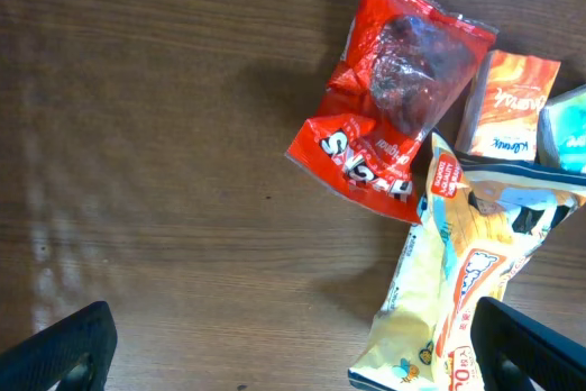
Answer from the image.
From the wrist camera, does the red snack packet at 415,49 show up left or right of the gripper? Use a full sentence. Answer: Horizontally, the red snack packet at 415,49 is offset from the gripper to the right.
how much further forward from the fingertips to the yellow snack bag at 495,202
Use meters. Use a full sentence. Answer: Looking down the gripper's axis, the fingertips are behind the yellow snack bag at 495,202 by 0.143m.
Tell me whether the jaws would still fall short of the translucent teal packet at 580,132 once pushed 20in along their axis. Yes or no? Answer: no
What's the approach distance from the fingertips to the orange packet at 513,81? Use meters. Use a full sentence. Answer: Projected onto the approach axis, the distance from the fingertips to the orange packet at 513,81 comes to 0.191m.
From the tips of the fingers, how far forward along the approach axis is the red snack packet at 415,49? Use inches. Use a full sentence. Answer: In the gripper's forward direction, the gap from the tips to the red snack packet at 415,49 measures 7.4in.
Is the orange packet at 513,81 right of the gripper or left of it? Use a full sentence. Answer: To center on the orange packet at 513,81, the arm must translate right.
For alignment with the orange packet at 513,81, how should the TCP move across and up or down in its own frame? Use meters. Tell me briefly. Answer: Shift 0.152m to the right and 0.030m up.
